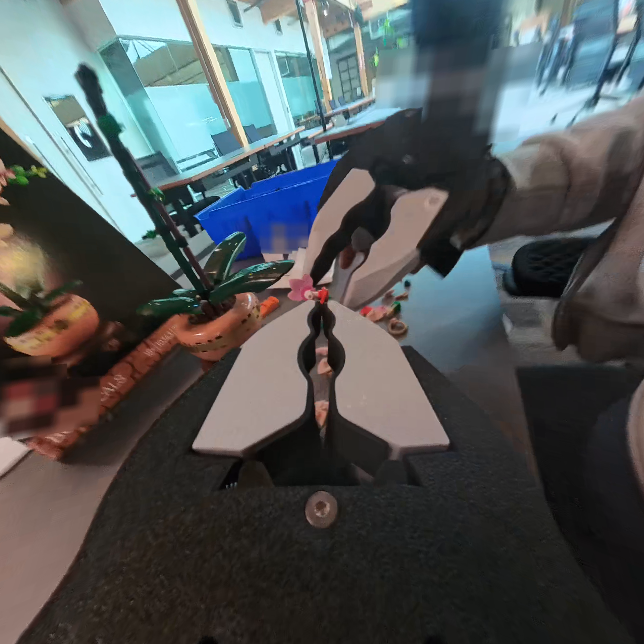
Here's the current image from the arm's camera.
Between the spot at <105, 160> and the spot at <536, 127>, the one closer to the camera is the spot at <536, 127>.
Between the spot at <325, 368> and the spot at <580, 45>, the one closer to the camera is the spot at <325, 368>.
Between the spot at <343, 206> and the spot at <54, 62>, the one closer to the camera is the spot at <343, 206>.
From the spot at <105, 160> to the spot at <325, 368> it is 5.5 metres.
A string stretched from the spot at <536, 127> to the spot at <580, 45> would measure 0.7 metres.
The vector from the spot at <54, 62> to the spot at <592, 532> has a length of 6.0 metres.
The spot at <592, 532> sits 0.2 metres from the camera.
